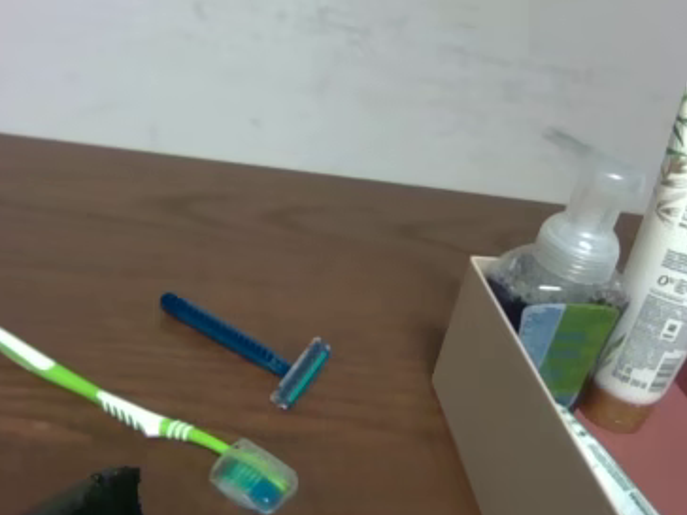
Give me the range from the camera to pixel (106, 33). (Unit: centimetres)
54.1 cm
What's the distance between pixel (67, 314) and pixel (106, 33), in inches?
10.7 in
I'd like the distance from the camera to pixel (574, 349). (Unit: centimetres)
32.0 cm
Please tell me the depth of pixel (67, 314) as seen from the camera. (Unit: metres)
0.385 m
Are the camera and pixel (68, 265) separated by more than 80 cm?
Nope
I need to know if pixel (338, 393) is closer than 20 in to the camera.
Yep
